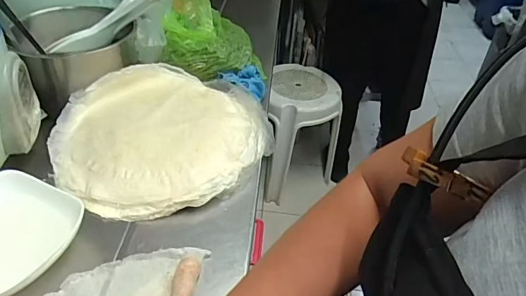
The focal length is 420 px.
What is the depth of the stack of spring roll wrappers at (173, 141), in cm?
60.0
